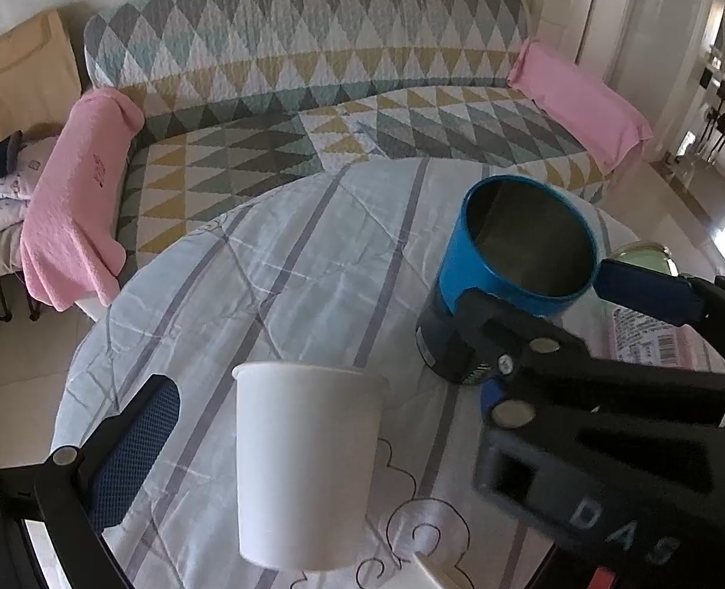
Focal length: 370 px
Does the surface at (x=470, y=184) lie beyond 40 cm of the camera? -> No
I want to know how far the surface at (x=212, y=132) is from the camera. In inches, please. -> Approx. 36.1 in
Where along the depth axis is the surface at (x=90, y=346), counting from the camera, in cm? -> Approx. 20.3 cm
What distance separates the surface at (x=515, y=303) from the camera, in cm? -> Approx. 12.7 cm
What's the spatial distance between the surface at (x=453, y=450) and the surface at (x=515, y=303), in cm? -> Approx. 10.5 cm
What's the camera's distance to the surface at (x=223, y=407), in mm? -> Approx. 190 mm
